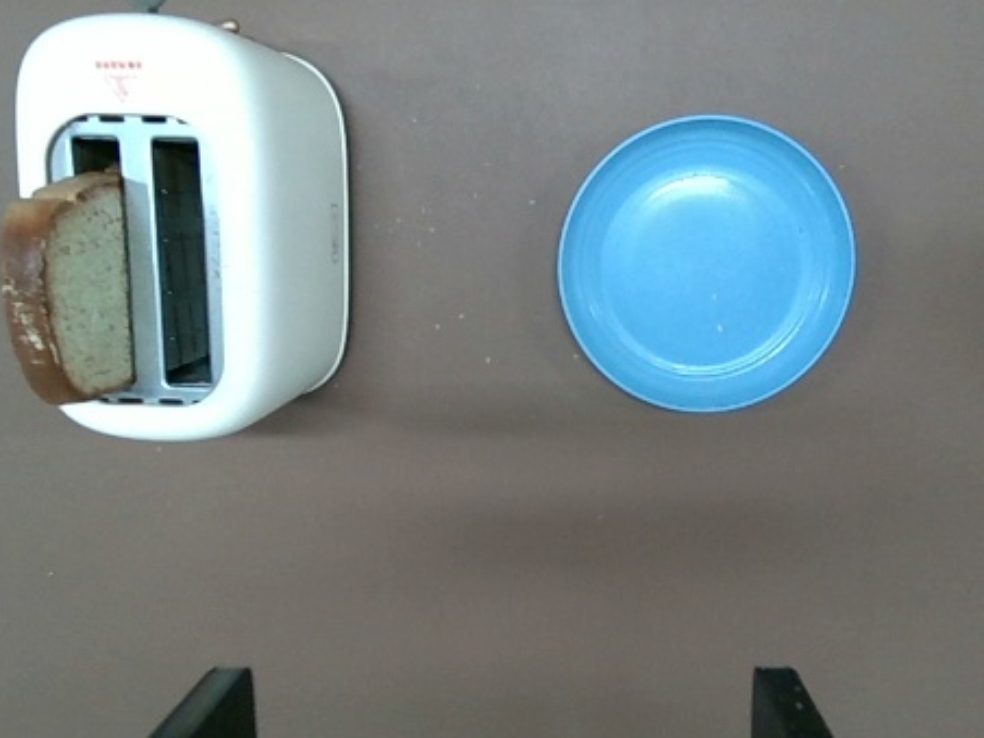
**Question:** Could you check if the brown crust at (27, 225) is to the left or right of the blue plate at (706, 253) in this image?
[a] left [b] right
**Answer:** a

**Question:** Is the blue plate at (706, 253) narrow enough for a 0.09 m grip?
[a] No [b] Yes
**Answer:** a

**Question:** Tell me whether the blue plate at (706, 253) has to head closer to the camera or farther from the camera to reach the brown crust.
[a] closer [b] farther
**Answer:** a

